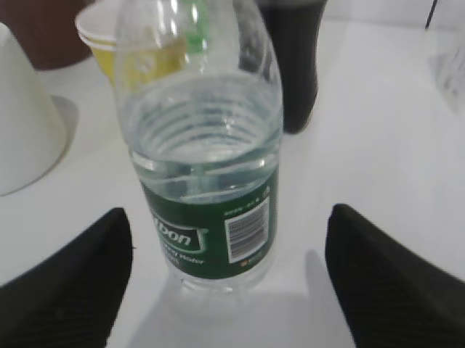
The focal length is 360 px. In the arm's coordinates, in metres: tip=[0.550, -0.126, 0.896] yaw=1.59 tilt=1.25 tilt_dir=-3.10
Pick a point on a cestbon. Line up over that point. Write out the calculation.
Cestbon: at (211, 196)
Where the gripper would land: (239, 317)
Offset right in the image ≈ -0.006 m
Offset up in the image ≈ 0.010 m
Image right, in the arm's axes = (cos(yaw), sin(yaw)) = (cos(1.59), sin(1.59)) = (-0.019, 1.000)
Image up, in the arm's axes = (-sin(yaw), cos(yaw)) = (-1.000, -0.019)
Move = offset right * image right + offset up * image up = -0.006 * (-0.019, 1.000) + 0.010 * (-1.000, -0.019) = (-0.010, -0.006) m
Goal = tip + move = (0.550, -0.126) + (-0.010, -0.006) = (0.540, -0.132) m
Distance to move = sqrt((-0.010)^2 + (-0.006)^2) = 0.012 m
Already lined up (within 0.02 m)? 0.012 < 0.02, so yes
